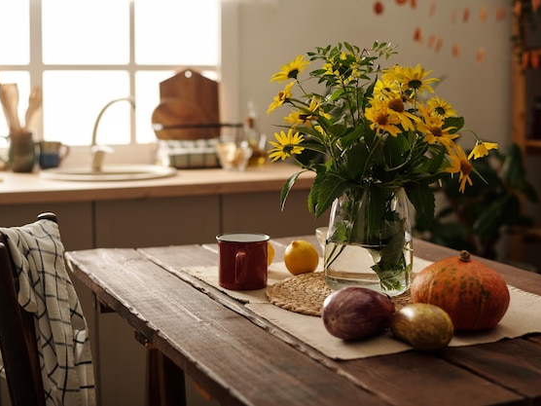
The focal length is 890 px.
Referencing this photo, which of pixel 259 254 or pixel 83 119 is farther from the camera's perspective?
pixel 83 119

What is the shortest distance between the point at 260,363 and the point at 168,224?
1.90 meters

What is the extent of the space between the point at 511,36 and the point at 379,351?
10.9ft

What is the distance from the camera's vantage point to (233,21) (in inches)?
151

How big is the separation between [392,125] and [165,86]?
7.81ft

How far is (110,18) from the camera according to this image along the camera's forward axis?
3.75 m

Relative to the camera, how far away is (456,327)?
149 cm

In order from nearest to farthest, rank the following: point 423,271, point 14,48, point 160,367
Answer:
1. point 423,271
2. point 160,367
3. point 14,48

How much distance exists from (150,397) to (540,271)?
2848mm

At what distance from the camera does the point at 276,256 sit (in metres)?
2.19

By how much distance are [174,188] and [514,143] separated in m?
1.82

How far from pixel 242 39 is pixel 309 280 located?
2.22m

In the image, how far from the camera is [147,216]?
3147 mm

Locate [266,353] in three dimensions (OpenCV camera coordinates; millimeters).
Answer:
(-7, 233, 1376)

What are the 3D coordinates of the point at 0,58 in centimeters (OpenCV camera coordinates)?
(-110, -59, 362)

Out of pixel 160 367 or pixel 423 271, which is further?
pixel 160 367

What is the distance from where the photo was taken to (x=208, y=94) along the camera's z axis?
3.85 meters

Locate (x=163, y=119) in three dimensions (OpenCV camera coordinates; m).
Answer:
(-0.45, -0.35, 3.77)

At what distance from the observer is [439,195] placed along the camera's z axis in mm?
4370

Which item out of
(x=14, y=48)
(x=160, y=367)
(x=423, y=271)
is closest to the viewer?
(x=423, y=271)

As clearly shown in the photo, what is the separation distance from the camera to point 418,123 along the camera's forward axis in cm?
154

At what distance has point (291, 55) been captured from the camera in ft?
13.1

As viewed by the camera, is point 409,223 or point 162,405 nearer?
point 409,223
